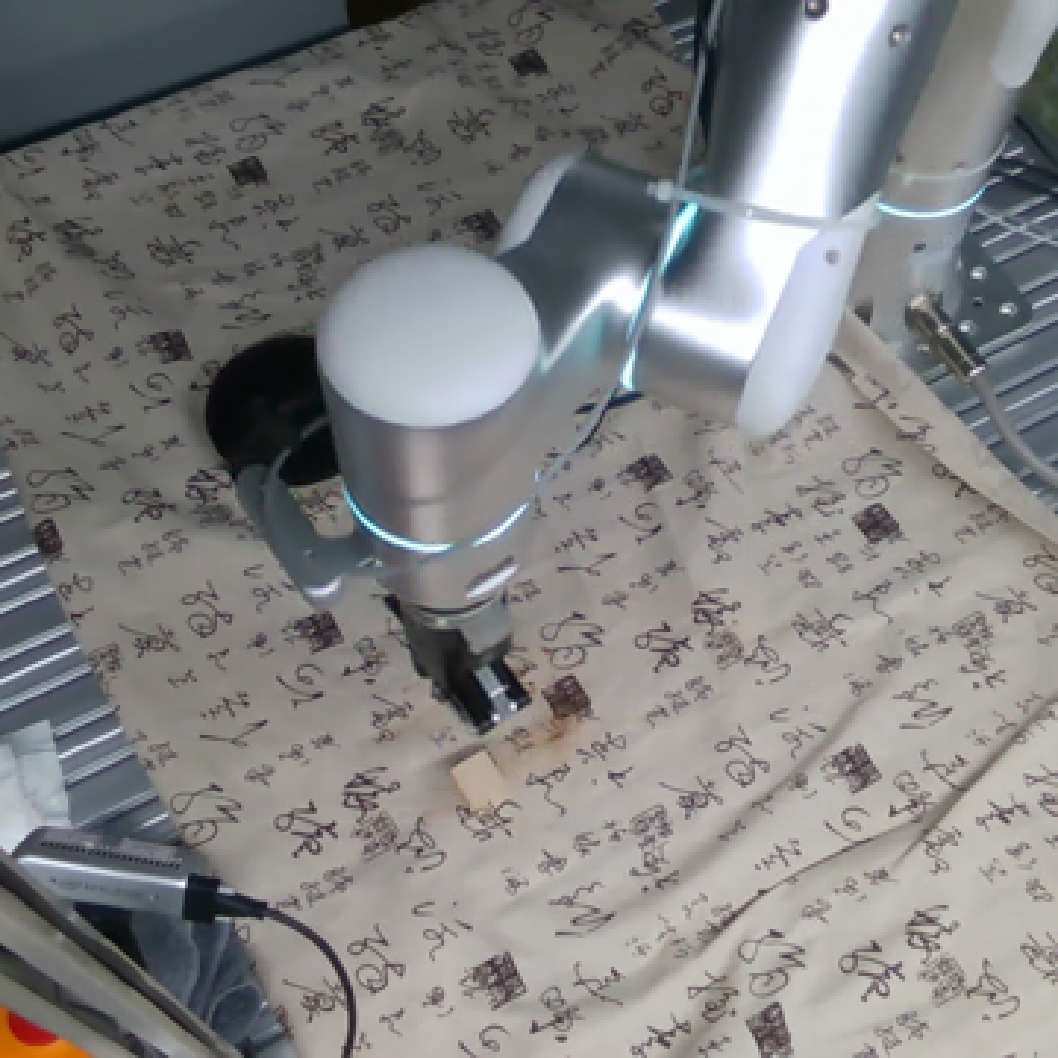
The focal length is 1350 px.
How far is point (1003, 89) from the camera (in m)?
0.968
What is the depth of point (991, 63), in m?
0.938
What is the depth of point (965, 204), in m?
1.083
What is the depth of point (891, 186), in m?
1.061
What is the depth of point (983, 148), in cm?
102.4
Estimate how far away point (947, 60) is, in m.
0.951
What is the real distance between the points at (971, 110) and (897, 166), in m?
0.075
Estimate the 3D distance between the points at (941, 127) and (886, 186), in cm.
7.6
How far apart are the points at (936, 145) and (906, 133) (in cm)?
2.4
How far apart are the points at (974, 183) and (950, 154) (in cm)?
5.5
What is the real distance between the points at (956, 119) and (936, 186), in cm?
7.0
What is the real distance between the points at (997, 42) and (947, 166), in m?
0.125
